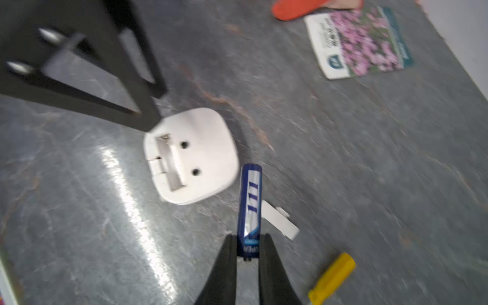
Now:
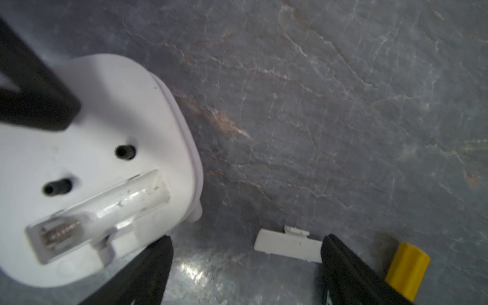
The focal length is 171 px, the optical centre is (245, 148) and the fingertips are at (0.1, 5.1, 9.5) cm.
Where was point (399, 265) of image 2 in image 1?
[335, 263]
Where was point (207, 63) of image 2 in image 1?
[265, 107]
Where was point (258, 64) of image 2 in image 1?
[290, 117]
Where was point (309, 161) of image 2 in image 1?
[301, 178]
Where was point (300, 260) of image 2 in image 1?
[279, 231]
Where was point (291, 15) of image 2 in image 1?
[315, 101]
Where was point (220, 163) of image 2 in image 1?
[254, 157]
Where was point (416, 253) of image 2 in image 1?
[347, 258]
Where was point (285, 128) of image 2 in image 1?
[294, 155]
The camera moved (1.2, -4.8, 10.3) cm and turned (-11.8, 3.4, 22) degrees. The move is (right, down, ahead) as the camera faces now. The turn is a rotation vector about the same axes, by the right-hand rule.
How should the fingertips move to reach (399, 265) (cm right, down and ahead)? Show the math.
In image 1: (335, 263)
Lens distortion: small
Corrected for the turn = (335, 263) rotated by (11.8, -3.4, -22) degrees = (341, 182)
Disparity in y = 182 - 265 = -83 px
Pixels from centre = 182 - 148 = 34 px
Depth = (focal length * move down - pixels from centre * move ahead) / disparity = (171 * (-4.8) - 34 * 10.3) / (-83) = (-820.8 - 350.2) / (-83) = -1171 / (-83) = 14.1 cm
Right of the camera ~ 12.7 cm
Down from the camera ~ 9.1 cm
From the fingertips = (right, down, depth) - fingertips = (12.7, 9.1, 14.1) - (0.1, 5.1, 9.5) = (12.6, 4.0, 4.6) cm
If I closed now, would that point be between the fingertips? no
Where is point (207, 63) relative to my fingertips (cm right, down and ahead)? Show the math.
In image 1: (265, 107)
Lens distortion: small, but non-square pixels can throw off triangulation
Estimated depth ~ 12.6 cm
Right of the camera ~ -2.8 cm
Down from the camera ~ -5.8 cm
From the fingertips = (right, down, depth) - fingertips = (-2.8, -5.8, 12.6) - (0.1, 5.1, 9.5) = (-2.9, -10.9, 3.1) cm
If I closed now, would that point be between the fingertips? no
